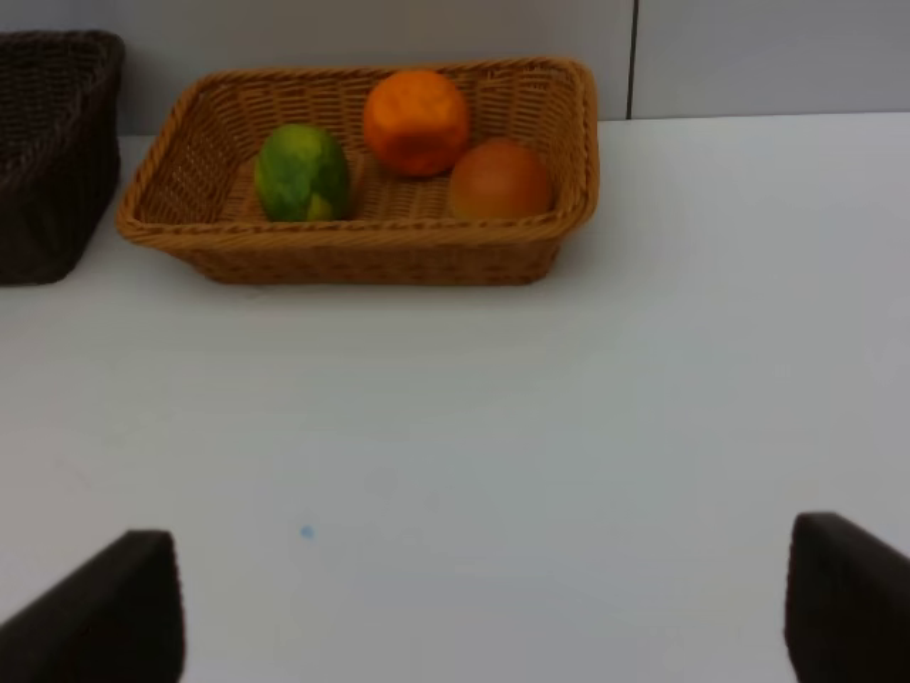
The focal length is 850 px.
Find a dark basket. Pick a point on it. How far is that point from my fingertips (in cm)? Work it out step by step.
Where the fingertips would meet: pixel (487, 568), depth ~ 12.0 cm
Dark basket: pixel (50, 158), depth ~ 51.9 cm
Ahead = object depth - fingertip depth = 51.9 - 12.0 = 39.9 cm
Right of the fingertips ~ -24.7 cm
Down from the fingertips ~ -14.4 cm
Distance = sqrt(ahead**2 + right**2 + down**2) = sqrt(39.9**2 + (-24.7)**2 + (-14.4)**2) = 49.1 cm
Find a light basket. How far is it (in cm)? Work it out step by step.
Position in the image: (356, 249)
Edges: (137, 171), (599, 171)
Size in pixels = 599 - 137 = 462 px
True size ~ 28.7 cm
Distance from the camera = focal length * true size / size in pixels = 850 * 28.7 / 462 = 52.8 cm
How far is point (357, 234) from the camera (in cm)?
48.8
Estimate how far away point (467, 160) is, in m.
0.551
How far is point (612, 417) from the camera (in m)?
0.468
